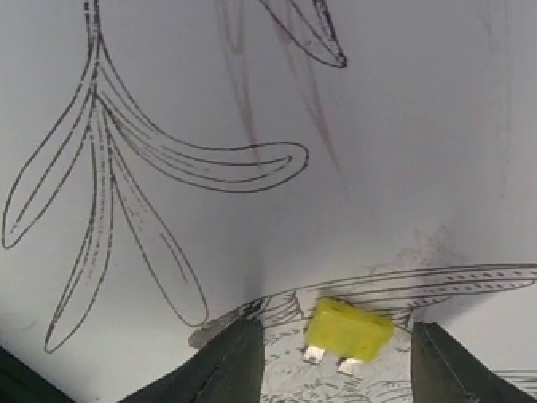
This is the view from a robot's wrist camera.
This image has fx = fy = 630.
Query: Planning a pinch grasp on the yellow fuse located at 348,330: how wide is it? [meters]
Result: It's about 0.020 m across.
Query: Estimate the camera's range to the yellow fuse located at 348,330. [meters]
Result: The yellow fuse located at 348,330 sits about 0.150 m away.
